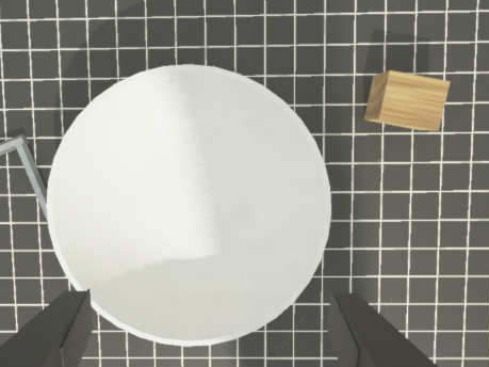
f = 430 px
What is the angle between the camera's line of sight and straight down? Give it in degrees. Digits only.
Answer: 9
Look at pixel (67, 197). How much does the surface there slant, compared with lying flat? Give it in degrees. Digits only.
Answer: 59
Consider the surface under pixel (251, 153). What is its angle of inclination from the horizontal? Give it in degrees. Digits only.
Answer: 34
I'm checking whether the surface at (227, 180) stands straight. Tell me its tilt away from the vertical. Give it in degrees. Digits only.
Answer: 90
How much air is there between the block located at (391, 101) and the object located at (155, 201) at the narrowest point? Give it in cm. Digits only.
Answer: 4.2
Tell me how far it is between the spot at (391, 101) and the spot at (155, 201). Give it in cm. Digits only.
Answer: 14.9
